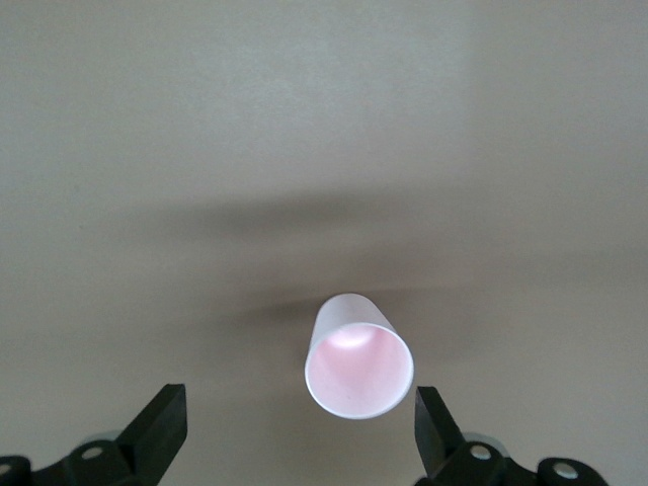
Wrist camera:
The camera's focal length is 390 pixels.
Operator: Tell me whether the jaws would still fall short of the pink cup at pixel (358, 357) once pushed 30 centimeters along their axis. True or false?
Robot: False.
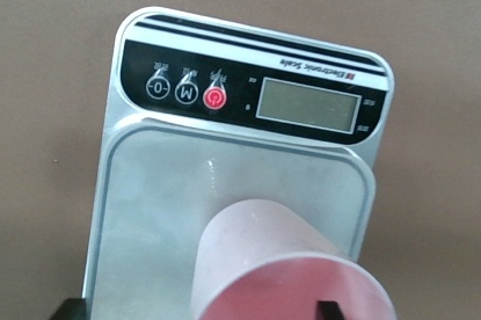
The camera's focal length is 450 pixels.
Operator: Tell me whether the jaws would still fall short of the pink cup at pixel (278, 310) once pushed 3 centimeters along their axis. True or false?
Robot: True.
